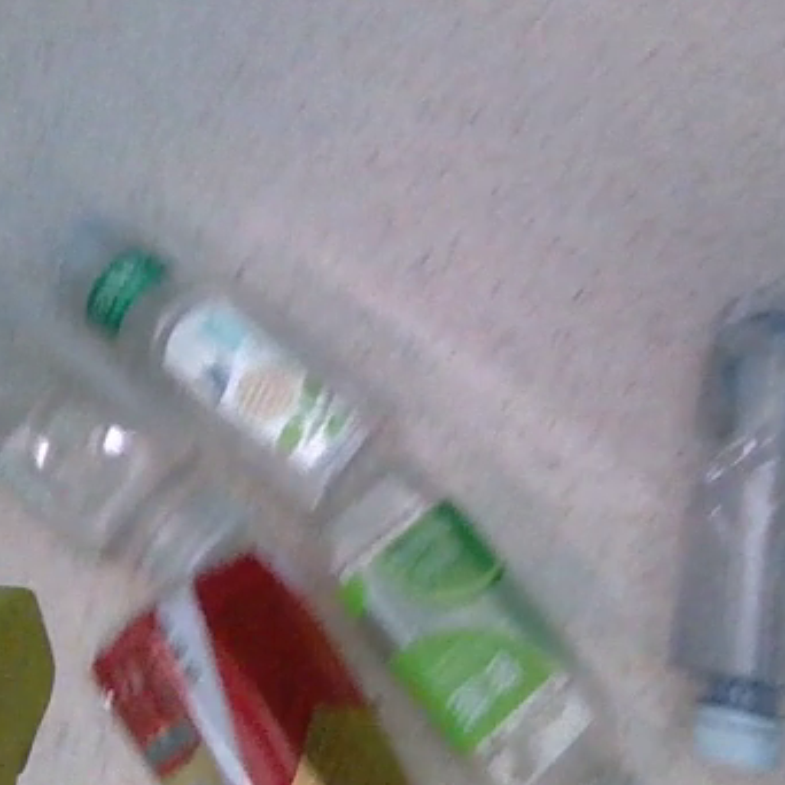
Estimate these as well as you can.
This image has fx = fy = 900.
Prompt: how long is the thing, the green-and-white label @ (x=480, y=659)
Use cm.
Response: ~7.5 cm

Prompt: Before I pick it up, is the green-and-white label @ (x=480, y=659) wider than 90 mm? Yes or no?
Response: no

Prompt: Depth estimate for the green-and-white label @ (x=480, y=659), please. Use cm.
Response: ~31.0 cm

